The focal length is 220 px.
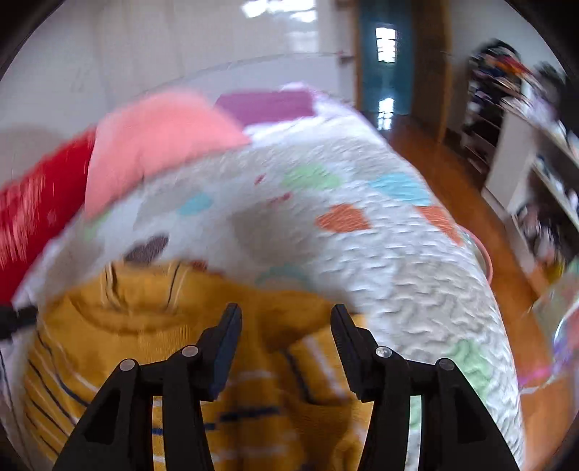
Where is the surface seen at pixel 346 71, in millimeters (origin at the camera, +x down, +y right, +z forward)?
(-1767, 602, 1614)

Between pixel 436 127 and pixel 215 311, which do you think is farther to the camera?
pixel 436 127

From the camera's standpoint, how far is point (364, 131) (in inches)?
17.76

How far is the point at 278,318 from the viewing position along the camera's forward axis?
15.1 centimetres

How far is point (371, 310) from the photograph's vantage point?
0.170m

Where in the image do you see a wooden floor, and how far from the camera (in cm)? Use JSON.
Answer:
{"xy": [434, 152], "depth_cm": 142.9}

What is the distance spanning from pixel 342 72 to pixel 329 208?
7.247 ft

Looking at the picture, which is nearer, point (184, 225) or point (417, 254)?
point (417, 254)

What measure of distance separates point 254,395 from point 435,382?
0.093 m

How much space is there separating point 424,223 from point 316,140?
297 millimetres

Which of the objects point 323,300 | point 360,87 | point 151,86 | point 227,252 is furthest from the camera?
point 360,87

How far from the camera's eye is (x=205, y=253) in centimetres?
24.2

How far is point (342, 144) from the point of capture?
1.299 ft

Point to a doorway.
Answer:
(387,65)

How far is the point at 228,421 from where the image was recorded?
9.5 cm

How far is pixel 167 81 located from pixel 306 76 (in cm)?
117.7

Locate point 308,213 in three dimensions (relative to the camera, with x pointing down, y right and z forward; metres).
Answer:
(-0.043, 0.027, 0.260)

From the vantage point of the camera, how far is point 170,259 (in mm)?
244

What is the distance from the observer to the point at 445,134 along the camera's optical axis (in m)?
1.555
